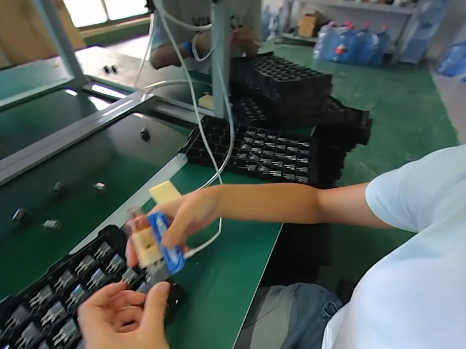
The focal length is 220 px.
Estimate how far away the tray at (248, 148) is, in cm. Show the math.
Opposite edges: (180, 148), (316, 177)
Actual size ≈ 39.9 cm
Size in the image = sqrt((316 - 180)^2 + (177 - 148)^2) = 139 px
Depth = focal length * actual size / size in the image = 220 * 39.9 / 139 = 63.2 cm
